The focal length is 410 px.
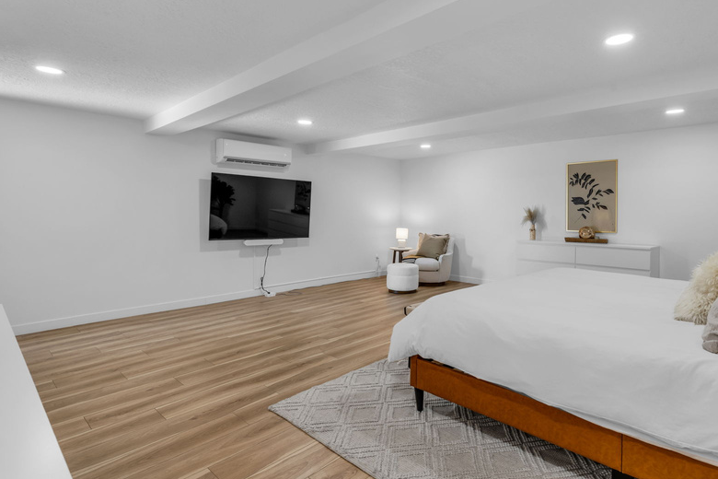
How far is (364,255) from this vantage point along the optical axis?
7675 mm

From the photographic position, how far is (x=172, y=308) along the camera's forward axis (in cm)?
550

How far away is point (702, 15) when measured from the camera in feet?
6.59

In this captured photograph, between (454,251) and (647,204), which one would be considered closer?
(647,204)

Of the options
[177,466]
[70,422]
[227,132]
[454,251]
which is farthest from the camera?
[454,251]

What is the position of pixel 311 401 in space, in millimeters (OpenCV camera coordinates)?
(-291, 1050, 2824)

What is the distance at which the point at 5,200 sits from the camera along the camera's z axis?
4.42m

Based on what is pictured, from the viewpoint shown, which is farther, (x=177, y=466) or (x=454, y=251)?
(x=454, y=251)

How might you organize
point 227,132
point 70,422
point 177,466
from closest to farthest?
1. point 177,466
2. point 70,422
3. point 227,132

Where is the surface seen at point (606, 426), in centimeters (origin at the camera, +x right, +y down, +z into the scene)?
(106, 79, 170)

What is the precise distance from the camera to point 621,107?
128 inches

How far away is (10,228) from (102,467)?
3323 mm

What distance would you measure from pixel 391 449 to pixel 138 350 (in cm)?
274

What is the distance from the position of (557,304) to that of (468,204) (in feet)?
15.8

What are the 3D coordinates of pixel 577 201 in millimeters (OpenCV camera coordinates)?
(3175, -557, 5637)

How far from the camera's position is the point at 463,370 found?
7.38 feet

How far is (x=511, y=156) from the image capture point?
20.9 feet

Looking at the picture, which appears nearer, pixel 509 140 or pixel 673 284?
pixel 673 284

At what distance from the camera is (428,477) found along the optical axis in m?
2.01

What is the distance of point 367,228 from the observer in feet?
25.3

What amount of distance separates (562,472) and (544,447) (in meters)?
0.21

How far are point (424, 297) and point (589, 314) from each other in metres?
3.79

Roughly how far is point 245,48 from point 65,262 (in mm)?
3408
